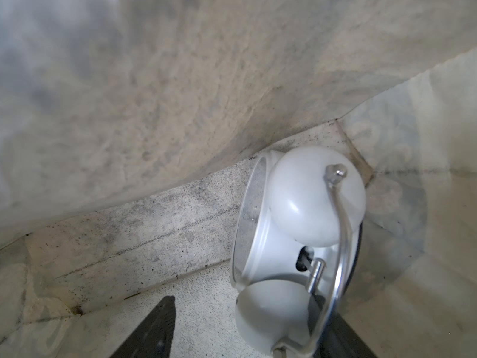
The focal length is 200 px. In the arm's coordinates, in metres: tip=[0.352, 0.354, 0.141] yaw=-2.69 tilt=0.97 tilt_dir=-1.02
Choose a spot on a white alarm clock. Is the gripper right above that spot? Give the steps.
White alarm clock: at (290, 235)
Spot straight below the gripper: (245, 302)
Offset right in the picture ~ 0.023 m
Offset up in the picture ~ 0.025 m
Picture right, in the arm's axes = (cos(yaw), sin(yaw)) = (cos(-2.69), sin(-2.69)) = (-0.900, -0.436)
Picture up, in the arm's axes = (-sin(yaw), cos(yaw)) = (0.436, -0.900)
Move = offset right * picture right + offset up * picture up = 0.023 * (-0.900, -0.436) + 0.025 * (0.436, -0.900) = (-0.010, -0.033) m
Goal = tip + move = (0.352, 0.354) + (-0.010, -0.033) = (0.342, 0.321) m
Length of the move = sqrt((-0.010)**2 + (-0.033)**2) = 0.034 m
Lined up (within 0.02 m)? 0.034 >= 0.02, so no
